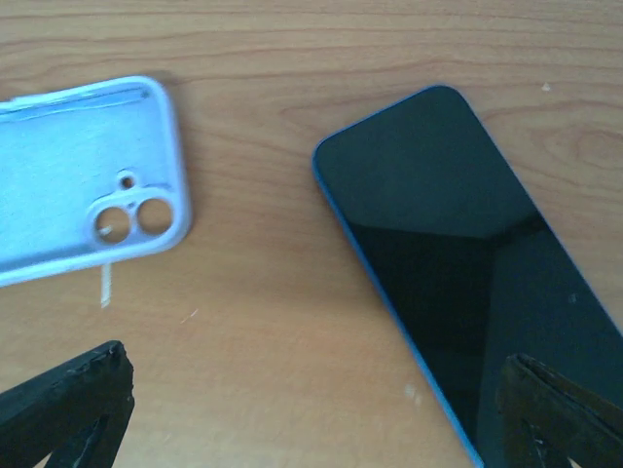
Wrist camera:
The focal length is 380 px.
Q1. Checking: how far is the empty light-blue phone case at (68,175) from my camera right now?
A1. Looking through the camera, the empty light-blue phone case at (68,175) is about 162 millimetres away.

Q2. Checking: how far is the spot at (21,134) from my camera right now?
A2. Looking through the camera, the spot at (21,134) is about 166 millimetres away.

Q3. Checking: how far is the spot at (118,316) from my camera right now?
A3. Looking through the camera, the spot at (118,316) is about 155 millimetres away.

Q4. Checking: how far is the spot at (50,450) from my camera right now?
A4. Looking through the camera, the spot at (50,450) is about 69 millimetres away.

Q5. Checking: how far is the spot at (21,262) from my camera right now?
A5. Looking through the camera, the spot at (21,262) is about 156 millimetres away.

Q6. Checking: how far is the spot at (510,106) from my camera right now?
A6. Looking through the camera, the spot at (510,106) is about 167 millimetres away.

